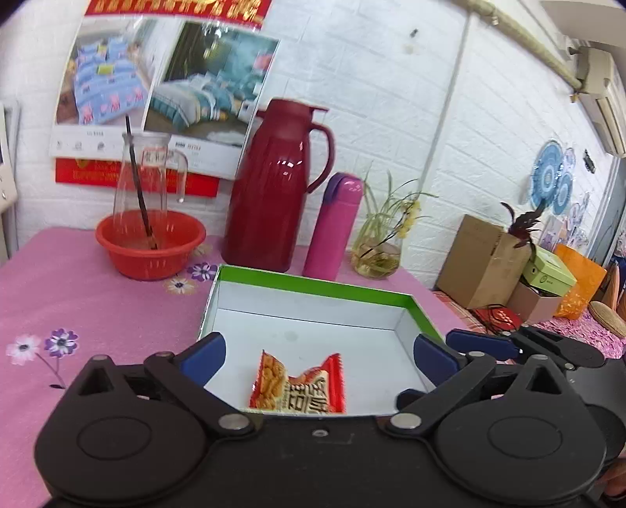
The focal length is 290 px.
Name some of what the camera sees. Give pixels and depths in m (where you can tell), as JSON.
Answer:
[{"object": "plant vase", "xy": [378, 254], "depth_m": 0.601}, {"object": "dark red thermos jug", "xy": [274, 188], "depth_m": 0.456}, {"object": "red basin", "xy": [151, 246]}, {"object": "pink flask", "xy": [333, 227], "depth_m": 0.480}, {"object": "green-rimmed box", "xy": [313, 283], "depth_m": 0.384}]

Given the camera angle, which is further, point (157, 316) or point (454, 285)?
point (454, 285)

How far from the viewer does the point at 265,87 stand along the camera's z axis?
18.25 inches

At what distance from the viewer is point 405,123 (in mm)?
593

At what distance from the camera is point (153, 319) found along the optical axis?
319 millimetres

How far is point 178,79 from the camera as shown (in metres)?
0.382

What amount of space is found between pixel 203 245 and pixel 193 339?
0.813 feet

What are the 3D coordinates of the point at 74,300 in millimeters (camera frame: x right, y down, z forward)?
(-330, 44, 287)

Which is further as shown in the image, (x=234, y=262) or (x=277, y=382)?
(x=234, y=262)

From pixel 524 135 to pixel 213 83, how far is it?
943mm

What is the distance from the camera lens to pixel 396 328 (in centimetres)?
43.6

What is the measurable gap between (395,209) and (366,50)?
0.366 m

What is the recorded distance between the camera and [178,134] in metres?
0.432

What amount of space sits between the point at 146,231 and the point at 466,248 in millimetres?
806

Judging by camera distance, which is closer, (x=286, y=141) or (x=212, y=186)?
(x=286, y=141)

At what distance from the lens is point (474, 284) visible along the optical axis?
755 mm

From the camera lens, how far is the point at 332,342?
38.6 centimetres

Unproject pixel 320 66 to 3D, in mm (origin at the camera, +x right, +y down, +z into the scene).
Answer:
(1, -394, 473)
